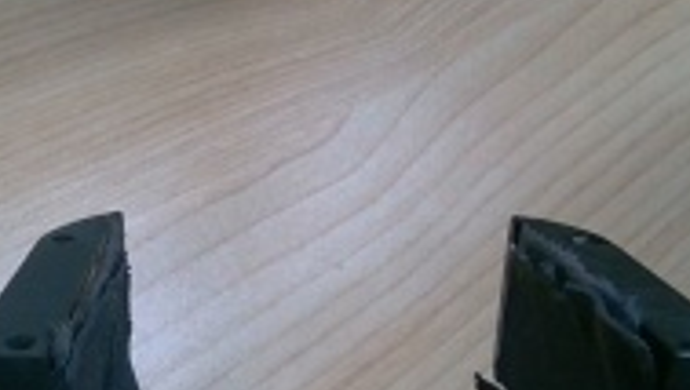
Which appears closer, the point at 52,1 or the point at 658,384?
the point at 658,384

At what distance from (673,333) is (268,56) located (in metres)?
0.14

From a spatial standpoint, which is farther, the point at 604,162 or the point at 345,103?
the point at 604,162

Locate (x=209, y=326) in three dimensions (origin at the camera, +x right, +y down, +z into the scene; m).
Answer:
(-0.028, 0.027, 0.159)

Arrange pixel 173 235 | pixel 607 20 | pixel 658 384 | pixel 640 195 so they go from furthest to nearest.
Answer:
pixel 607 20 > pixel 640 195 > pixel 173 235 > pixel 658 384

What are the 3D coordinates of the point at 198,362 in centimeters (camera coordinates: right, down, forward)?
(-2.9, 3.3, 15.4)

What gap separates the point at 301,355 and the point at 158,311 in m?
0.03

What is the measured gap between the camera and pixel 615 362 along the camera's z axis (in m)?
0.08

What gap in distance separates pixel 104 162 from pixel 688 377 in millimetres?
127

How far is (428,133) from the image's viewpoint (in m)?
0.21

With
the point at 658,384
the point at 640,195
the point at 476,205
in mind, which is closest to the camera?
the point at 658,384

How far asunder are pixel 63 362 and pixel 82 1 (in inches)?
5.45

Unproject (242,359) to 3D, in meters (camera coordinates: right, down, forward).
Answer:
(-0.021, 0.033, 0.158)

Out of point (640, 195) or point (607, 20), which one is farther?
point (607, 20)

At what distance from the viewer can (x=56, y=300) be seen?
77 mm

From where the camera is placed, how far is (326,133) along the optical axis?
0.642ft

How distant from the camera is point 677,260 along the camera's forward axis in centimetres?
21.8

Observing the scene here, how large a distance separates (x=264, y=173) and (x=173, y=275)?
35 mm

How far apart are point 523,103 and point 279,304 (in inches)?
3.85

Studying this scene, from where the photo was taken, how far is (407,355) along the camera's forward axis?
0.17 m

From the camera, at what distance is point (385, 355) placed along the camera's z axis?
17.1 cm

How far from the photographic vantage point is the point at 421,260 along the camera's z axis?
18.7 centimetres

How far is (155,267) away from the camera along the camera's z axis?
161mm
